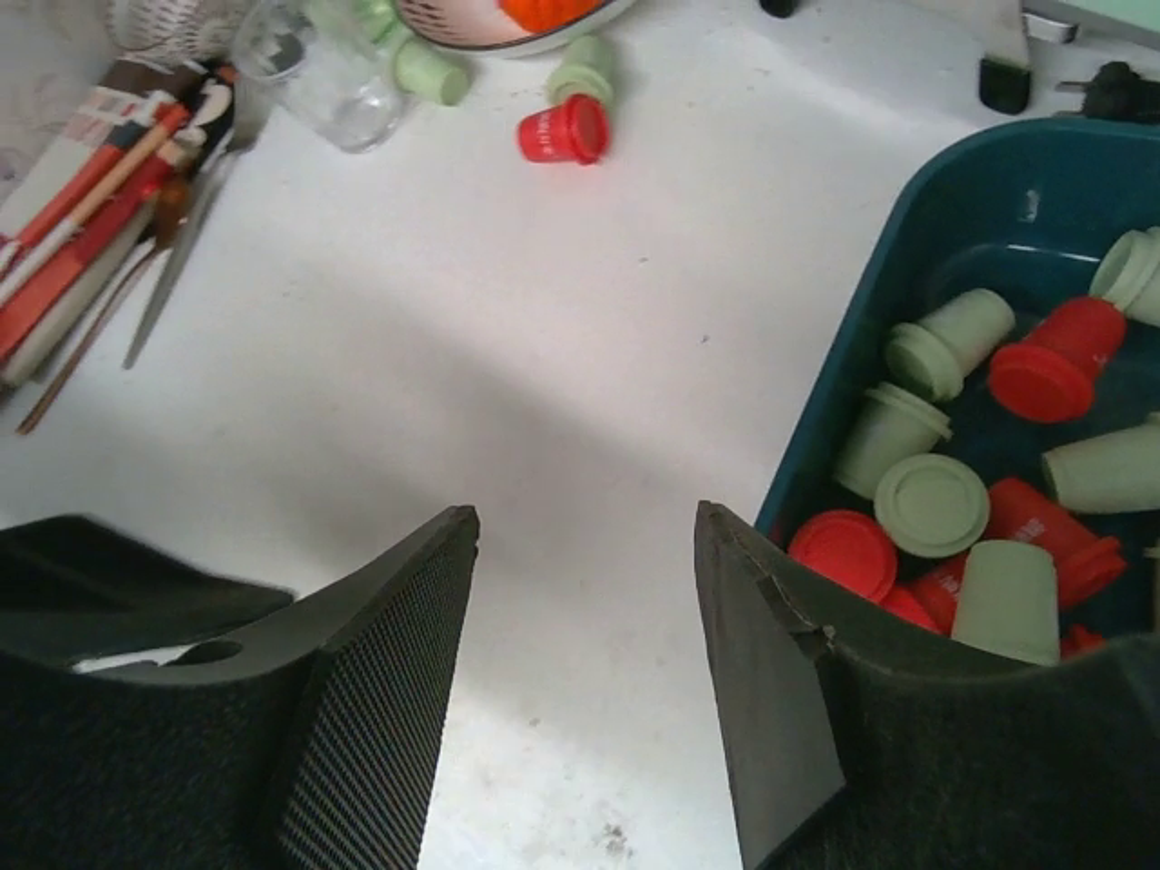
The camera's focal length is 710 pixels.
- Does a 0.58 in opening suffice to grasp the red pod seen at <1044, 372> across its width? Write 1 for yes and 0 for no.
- 0
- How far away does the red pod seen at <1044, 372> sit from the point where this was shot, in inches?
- 10.0 in
